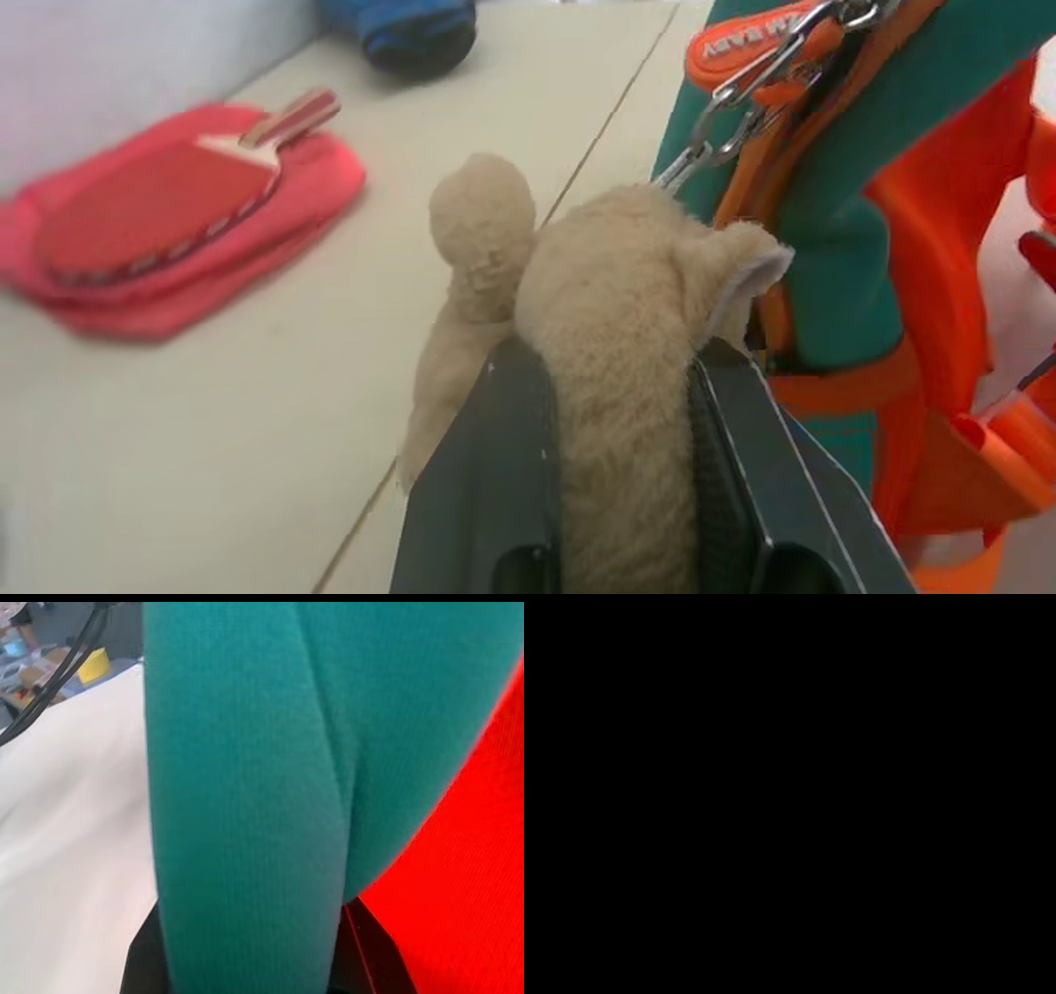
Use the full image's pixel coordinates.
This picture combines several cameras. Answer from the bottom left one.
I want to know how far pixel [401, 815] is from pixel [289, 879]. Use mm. Best guess: 20 millimetres.
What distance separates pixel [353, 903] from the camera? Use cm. About 7.4 centimetres from the camera.
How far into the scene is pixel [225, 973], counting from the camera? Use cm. Pixel [225, 973] sits about 5.3 centimetres away.
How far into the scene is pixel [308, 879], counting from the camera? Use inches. The depth is 2.1 inches.
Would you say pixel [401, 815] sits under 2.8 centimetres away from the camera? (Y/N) N
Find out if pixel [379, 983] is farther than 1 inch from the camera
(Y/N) Y
